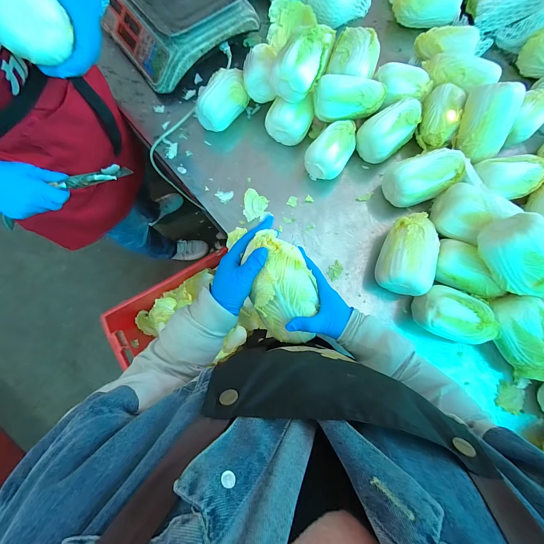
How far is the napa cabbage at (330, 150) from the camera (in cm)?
61.9
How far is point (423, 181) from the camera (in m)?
0.548
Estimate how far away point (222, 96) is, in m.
0.613
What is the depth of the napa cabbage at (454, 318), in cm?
54.8
